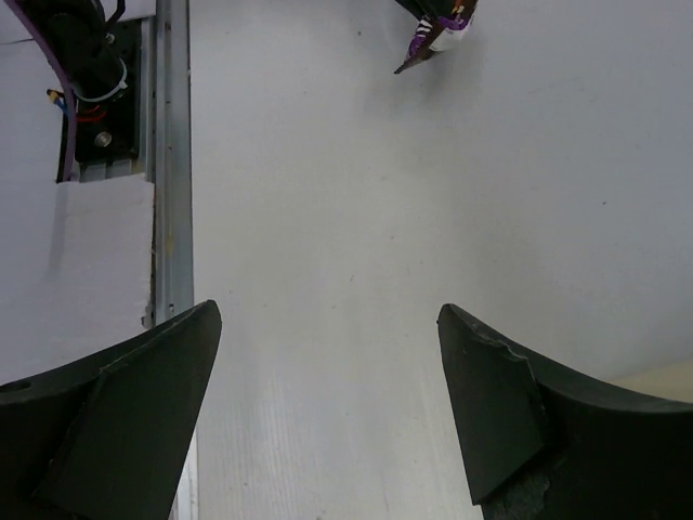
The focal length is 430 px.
**Depth ordering question: the point at (190, 477) in front of the point at (181, 431) relative to the camera? (yes/no)**
no

**Work out how far the point at (292, 82) is from the camera's viewpoint. Answer in m. Just the number.**
0.49

**Compute the depth of the point at (158, 503) in camera coordinates. Answer in m. Just the number.**
0.10

**How far does the point at (292, 82) sit from the point at (158, 503)? Answer in m. Just the number.**
0.47

**For this image, determine the depth of the point at (375, 111). Answer in m. Just the number.**
0.47

**Can you tell how far the point at (633, 127) is from the camera? Answer in m. Just the number.**
0.44

**Need depth of the point at (2, 183) from the camera. Answer in m. Just the number.**
0.48

